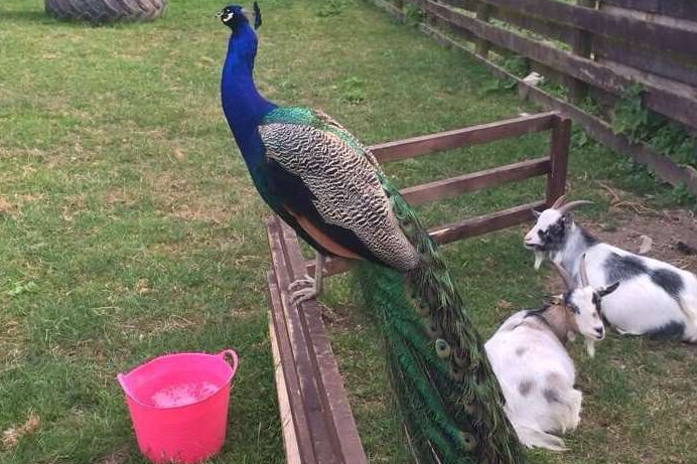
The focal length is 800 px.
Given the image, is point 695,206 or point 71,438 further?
point 695,206

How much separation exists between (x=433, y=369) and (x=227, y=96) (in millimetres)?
1313

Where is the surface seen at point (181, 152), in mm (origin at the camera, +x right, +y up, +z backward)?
(-1349, 644, -6462)

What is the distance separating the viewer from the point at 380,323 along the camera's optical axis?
2838 millimetres

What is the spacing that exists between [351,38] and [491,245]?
6.70 metres

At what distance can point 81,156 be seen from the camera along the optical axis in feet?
20.9

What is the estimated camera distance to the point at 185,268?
4626 mm

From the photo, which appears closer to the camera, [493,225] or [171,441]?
[171,441]

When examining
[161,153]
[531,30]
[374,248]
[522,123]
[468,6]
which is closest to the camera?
[374,248]

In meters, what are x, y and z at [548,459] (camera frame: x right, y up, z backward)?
(0.79, -0.90, -3.16)

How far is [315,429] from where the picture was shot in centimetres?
242

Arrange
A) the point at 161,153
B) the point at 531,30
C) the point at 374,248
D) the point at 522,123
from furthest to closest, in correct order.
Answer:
1. the point at 531,30
2. the point at 161,153
3. the point at 522,123
4. the point at 374,248

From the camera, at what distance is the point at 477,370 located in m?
2.73

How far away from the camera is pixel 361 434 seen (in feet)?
10.9

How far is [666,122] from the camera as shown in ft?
19.5

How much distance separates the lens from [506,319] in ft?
13.6

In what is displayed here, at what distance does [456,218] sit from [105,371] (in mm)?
2564

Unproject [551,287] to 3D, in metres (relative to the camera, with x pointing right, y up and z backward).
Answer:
(1.15, -0.32, -4.56)

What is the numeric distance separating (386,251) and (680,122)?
148 inches

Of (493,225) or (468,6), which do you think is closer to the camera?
(493,225)

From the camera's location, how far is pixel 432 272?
112 inches

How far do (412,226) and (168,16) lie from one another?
10637 mm

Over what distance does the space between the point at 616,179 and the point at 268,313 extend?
3.14 meters
